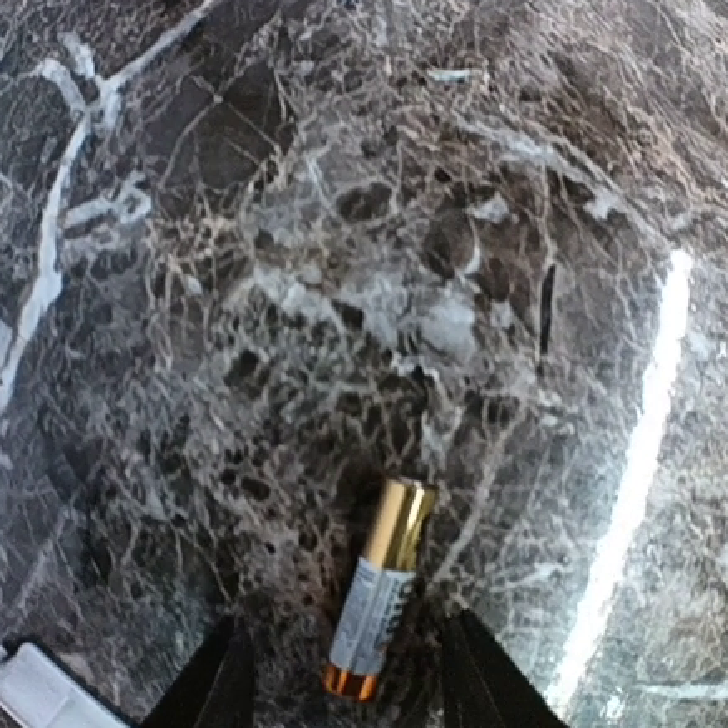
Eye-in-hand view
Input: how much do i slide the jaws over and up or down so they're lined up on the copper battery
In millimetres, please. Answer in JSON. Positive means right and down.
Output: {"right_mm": 5, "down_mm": -8}
